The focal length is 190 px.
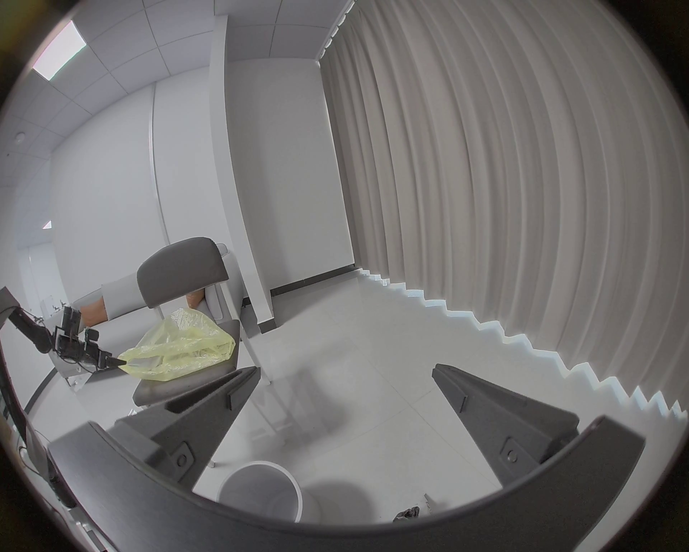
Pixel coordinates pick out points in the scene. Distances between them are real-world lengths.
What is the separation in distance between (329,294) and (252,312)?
817 mm

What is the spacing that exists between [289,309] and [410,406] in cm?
134.1

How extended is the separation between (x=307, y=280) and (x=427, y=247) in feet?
4.769

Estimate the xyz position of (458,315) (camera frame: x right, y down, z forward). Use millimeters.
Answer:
(774, 265, 1129)

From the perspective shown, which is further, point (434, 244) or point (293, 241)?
point (293, 241)

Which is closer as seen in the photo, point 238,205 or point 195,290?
point 195,290

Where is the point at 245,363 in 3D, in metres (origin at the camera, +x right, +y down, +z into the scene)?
(-0.637, 0.563, 1.050)

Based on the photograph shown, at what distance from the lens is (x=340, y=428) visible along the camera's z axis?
1.999 feet

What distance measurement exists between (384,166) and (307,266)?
4.460 ft

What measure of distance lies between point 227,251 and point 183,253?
1.275 m

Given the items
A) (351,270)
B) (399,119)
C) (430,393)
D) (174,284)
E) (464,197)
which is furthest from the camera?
(351,270)

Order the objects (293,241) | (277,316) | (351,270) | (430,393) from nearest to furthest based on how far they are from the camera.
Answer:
1. (430,393)
2. (277,316)
3. (293,241)
4. (351,270)

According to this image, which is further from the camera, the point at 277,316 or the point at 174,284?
the point at 277,316

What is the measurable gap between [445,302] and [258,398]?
52.49 inches

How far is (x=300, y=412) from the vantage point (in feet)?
2.300

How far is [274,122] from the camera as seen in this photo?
5.349 feet

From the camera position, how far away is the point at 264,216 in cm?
185.6

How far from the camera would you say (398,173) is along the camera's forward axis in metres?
1.261

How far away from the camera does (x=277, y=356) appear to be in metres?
1.100

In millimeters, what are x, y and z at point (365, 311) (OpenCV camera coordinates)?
(171, 274, 1448)

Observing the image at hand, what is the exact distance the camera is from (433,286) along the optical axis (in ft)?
4.272

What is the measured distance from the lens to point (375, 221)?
170.3cm

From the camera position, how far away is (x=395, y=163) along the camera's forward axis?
4.062ft
